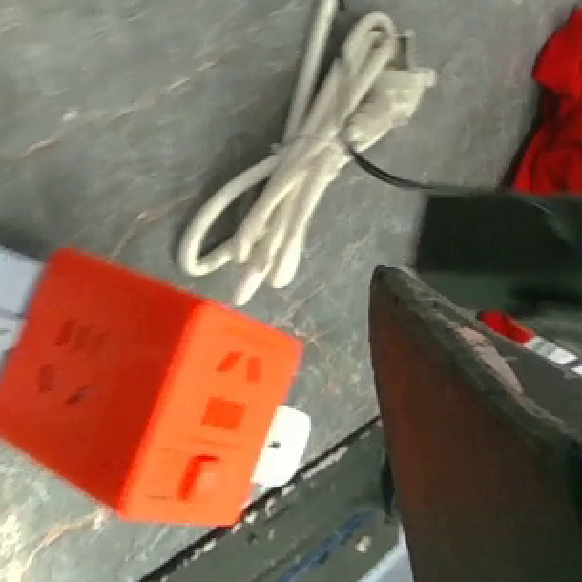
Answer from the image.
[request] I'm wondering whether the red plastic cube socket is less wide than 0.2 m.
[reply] Yep
